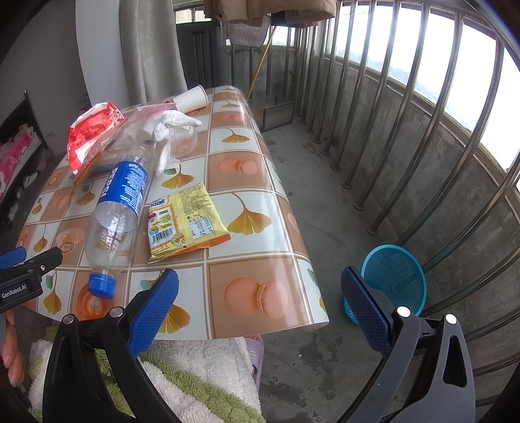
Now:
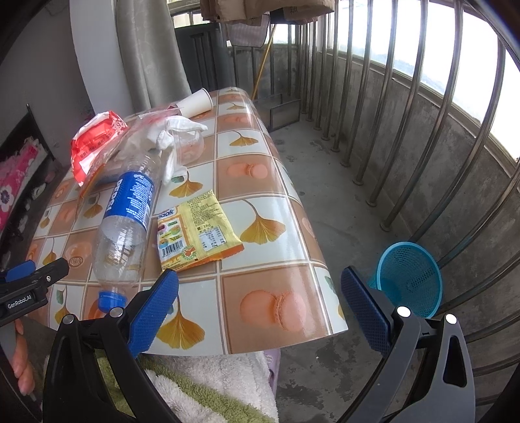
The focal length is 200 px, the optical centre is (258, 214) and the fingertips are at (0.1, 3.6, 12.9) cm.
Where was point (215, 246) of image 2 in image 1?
[203, 234]
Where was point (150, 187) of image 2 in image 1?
[144, 177]
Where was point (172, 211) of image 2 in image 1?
[163, 201]
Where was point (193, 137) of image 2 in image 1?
[188, 132]
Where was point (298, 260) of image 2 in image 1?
[282, 251]
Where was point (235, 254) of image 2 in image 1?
[222, 243]
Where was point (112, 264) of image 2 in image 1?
[104, 250]
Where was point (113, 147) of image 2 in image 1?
[110, 137]
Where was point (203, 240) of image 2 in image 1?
[192, 229]
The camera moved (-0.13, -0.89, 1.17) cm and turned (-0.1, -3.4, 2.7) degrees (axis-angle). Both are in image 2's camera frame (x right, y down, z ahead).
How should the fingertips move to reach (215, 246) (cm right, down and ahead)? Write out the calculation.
Match in image 1: (203, 234)
Lens distortion: small
Without the rotation = (203, 234) rotated by (0.1, 3.4, -2.7) degrees = (217, 236)
Disparity in y = 236 - 246 = -10 px
Pixels from centre = 236 - 214 = 22 px
Depth = (focal length * move down - pixels from centre * move ahead) / disparity = (200 * (-0.89) - 22 * 1.17) / (-10) = (-178 - 25.74) / (-10) = -203.74 / (-10) = 20.4 cm
Right of the camera = (x - centre x) * depth / focal length = (215 - 258) * 20.4 / 200 = -4.4 cm
Down from the camera = (y - centre y) * depth / focal length = (246 - 214) * 20.4 / 200 = 3.3 cm
From the fingertips = (right, down, depth) - fingertips = (-4.4, 3.3, 20.4) - (0.1, 3.6, 12.9) = (-4.5, -0.3, 7.5) cm
Between the fingers? no
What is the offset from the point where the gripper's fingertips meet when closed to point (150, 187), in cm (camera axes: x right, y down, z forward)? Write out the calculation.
Match in image 1: (144, 177)
Lens distortion: too large to triangulate
Depth by eye ≈ 23.7 cm
Right of the camera ≈ -14.5 cm
Down from the camera ≈ -3.7 cm
From the fingertips = (right, down, depth) - fingertips = (-14.5, -3.7, 23.7) - (0.1, 3.6, 12.9) = (-14.6, -7.3, 10.8) cm
Between the fingers? no
